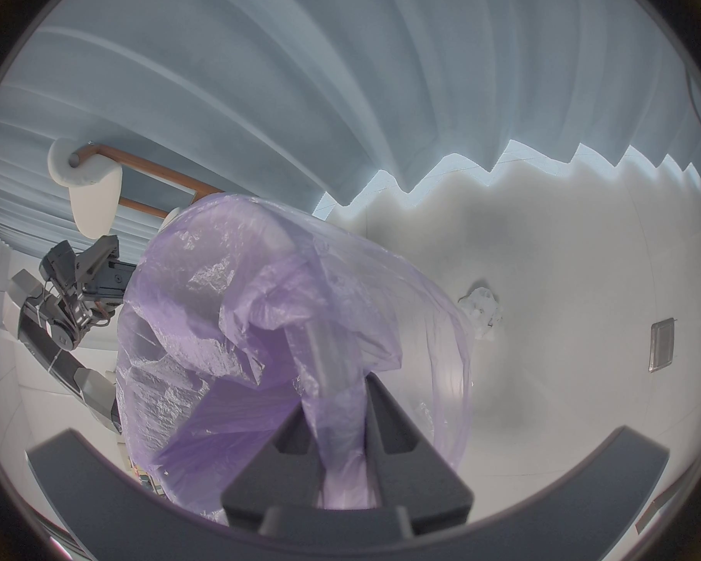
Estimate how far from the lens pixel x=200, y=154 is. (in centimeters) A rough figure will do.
The depth of pixel x=200, y=154 is 36 centimeters.
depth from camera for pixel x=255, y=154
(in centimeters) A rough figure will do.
The distance between the lens and pixel x=255, y=154 is 44 centimeters.
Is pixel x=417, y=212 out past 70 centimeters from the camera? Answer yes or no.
no
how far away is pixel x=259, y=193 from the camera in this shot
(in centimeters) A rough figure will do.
The estimated depth of pixel x=259, y=193 from the camera is 54 centimeters.
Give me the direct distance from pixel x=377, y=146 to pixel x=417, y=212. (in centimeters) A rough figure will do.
Pixel x=417, y=212 lies at a distance from pixel x=377, y=146 of about 21 centimeters.
